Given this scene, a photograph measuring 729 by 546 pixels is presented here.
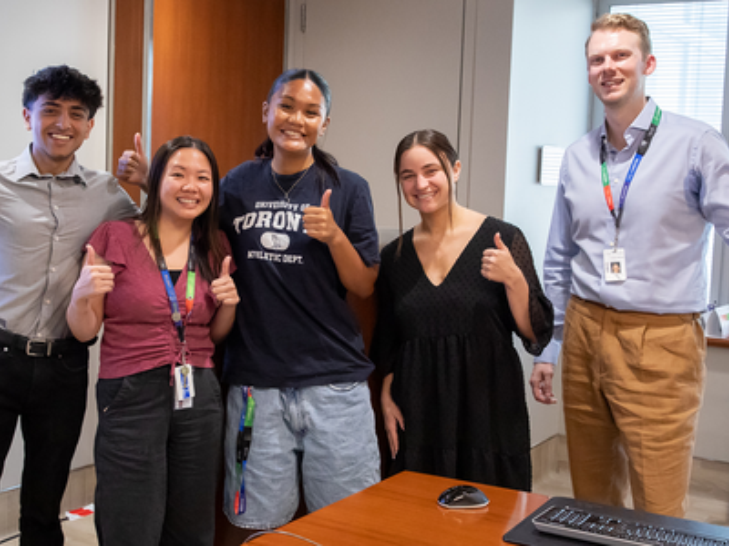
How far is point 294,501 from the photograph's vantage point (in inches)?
87.7

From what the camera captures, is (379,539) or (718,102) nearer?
(379,539)

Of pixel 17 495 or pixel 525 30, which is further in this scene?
pixel 525 30

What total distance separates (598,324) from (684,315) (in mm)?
226

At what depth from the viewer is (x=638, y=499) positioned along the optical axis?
2.39m

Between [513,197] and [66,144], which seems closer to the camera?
[66,144]

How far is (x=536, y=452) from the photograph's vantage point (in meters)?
4.45

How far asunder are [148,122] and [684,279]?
214cm

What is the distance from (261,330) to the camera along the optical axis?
2178 millimetres

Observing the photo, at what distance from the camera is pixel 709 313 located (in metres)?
4.41

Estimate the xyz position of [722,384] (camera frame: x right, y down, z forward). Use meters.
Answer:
(1.78, 0.56, 4.32)

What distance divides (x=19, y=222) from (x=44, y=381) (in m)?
0.45

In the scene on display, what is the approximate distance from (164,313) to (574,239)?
1247 mm

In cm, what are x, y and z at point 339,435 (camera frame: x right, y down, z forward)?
(-6, 42, 216)

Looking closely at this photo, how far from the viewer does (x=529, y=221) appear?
14.0 ft

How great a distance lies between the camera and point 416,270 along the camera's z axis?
2.31m

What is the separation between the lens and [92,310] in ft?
6.81

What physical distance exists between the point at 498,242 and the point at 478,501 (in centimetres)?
78

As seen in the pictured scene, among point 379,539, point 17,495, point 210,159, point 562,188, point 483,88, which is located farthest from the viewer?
point 483,88

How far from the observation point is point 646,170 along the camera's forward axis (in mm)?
2390

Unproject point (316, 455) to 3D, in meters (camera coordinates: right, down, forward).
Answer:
(-0.13, 0.48, 2.17)

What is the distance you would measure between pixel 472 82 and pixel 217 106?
1234 millimetres

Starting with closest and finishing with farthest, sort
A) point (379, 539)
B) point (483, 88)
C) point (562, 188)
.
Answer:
point (379, 539) → point (562, 188) → point (483, 88)
